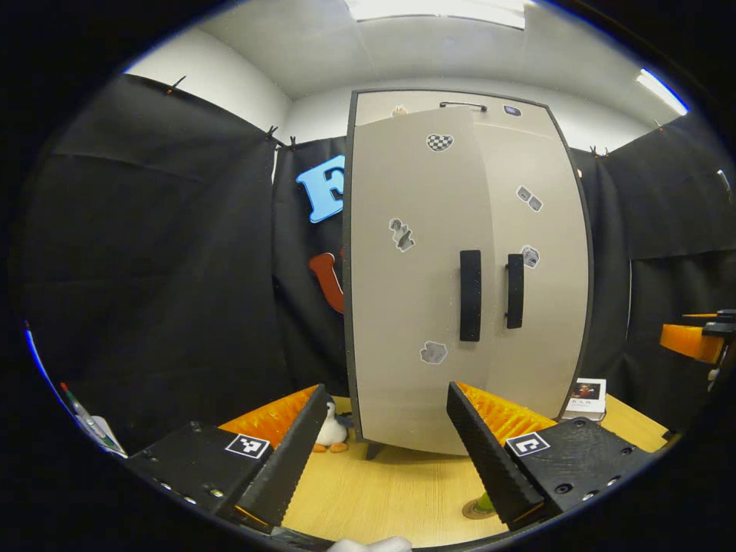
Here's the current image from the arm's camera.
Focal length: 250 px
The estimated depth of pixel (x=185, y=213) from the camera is 619 millimetres.
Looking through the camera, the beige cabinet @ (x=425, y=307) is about 380 millimetres away.
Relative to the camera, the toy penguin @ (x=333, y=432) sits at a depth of 555 millimetres.
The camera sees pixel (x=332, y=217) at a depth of 1021 millimetres.
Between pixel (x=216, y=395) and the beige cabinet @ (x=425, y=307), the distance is 829 millimetres.
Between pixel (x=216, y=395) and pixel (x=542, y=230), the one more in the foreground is pixel (x=542, y=230).
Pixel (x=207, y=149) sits 630 millimetres from the camera.
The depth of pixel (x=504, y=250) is 371 millimetres.
